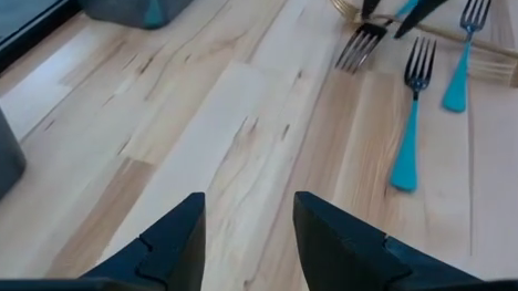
Operator: To set a cup down right next to the gold fork located at x=515, y=71, which side of the image should it go on, right or left?
Robot: right
Operator: Using the usual image convention with the origin at the top-left corner, which has a smaller row index: the gold fork located at x=515, y=71 or the turquoise-handled fork located at x=475, y=11?
Robot: the turquoise-handled fork
Operator: Where would you grab the gold fork located at x=515, y=71, its left or right side, to pull it out toward the nearest side edge of the image?
Robot: right
Operator: Looking at this photo directly, which side of the picture is the turquoise-handled fork located at x=475, y=11 on, left or right?
Robot: right
